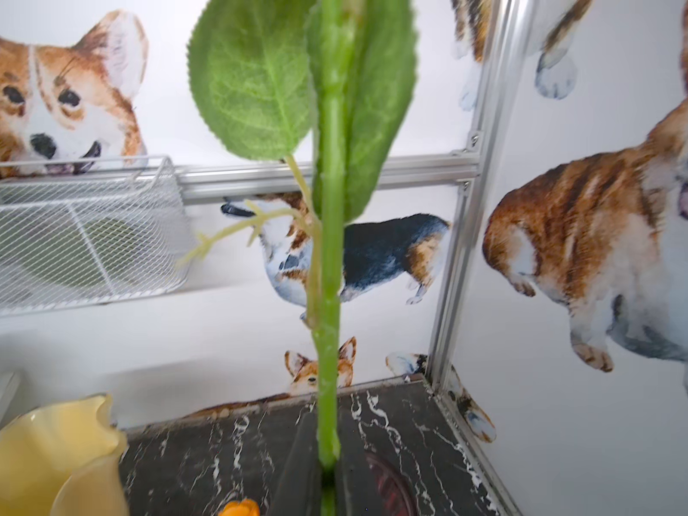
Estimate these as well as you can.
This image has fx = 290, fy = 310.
range to the surface at x=177, y=44	32.6 cm
distance to the surface at x=627, y=148 minus distance to the surface at x=402, y=496	22.7 cm
the surface at x=92, y=319 depth estimate	43.4 cm
sensor-to-surface at x=32, y=28 distance	29.1 cm
the surface at x=579, y=266 camera distance	34.1 cm
the surface at x=625, y=149 observed depth	28.9 cm
